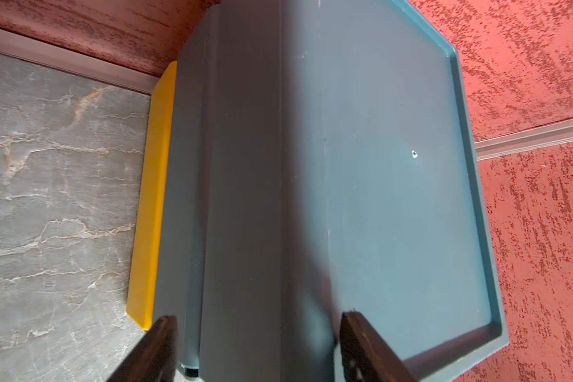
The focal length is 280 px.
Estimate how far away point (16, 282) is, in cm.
21.5
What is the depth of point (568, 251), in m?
0.512
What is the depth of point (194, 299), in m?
0.143
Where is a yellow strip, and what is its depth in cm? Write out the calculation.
Position in the image: (150, 201)
Edges: (138, 324), (164, 71)
Span in pixels = √((164 - 138)² + (324 - 71)²) = 254 px
Actual span ≈ 19.9 cm
Distance from the camera = focal length × actual span / span in pixels = 280 × 19.9 / 254 = 21.9 cm
